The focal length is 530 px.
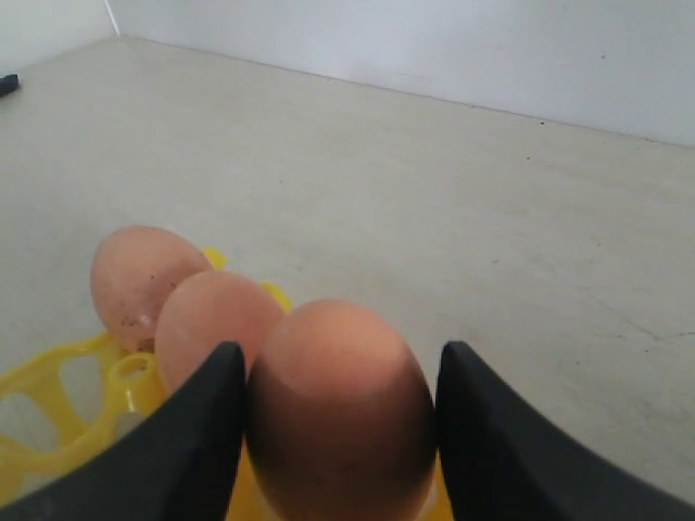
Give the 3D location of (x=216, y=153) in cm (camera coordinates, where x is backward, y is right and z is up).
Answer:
(-41.8, -10.0, 6.6)

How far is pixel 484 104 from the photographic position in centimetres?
40.8

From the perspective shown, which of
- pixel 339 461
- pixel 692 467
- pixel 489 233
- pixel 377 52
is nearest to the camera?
pixel 339 461

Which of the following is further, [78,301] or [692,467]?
[78,301]

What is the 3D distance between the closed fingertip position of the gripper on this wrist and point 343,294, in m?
0.139

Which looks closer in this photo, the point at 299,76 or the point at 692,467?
the point at 692,467

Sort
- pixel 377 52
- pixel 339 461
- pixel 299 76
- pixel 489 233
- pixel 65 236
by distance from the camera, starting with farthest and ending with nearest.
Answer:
pixel 299 76 > pixel 377 52 > pixel 65 236 > pixel 489 233 > pixel 339 461

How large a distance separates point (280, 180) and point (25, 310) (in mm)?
167

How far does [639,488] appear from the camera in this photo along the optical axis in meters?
0.069

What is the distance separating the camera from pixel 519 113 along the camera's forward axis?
39.1 cm

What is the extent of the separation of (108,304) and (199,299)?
0.163 feet

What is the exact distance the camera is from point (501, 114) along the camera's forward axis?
0.394 m

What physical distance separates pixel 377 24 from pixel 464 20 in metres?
0.085

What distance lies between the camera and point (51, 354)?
22.0 cm

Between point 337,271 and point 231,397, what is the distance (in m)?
0.174

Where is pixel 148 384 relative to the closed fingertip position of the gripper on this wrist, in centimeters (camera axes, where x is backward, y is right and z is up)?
(-4.9, -6.2, -1.4)

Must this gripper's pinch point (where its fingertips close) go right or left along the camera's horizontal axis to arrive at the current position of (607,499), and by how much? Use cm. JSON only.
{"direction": "right", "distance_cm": 3.3}

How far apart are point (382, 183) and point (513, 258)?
0.353 feet

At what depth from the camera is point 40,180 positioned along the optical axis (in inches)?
16.83

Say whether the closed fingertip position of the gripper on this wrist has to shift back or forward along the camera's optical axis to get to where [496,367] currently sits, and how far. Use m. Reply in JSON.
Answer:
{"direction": "forward", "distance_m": 0.090}

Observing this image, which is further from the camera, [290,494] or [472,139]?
[472,139]

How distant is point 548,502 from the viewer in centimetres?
6.7

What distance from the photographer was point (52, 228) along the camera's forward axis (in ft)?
1.179

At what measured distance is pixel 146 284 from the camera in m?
0.191

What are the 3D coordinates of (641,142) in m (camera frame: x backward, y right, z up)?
(-0.331, 0.181, 0.058)

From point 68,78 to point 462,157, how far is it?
0.543 m

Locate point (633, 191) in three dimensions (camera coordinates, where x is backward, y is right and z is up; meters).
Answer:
(-0.291, 0.155, 0.025)
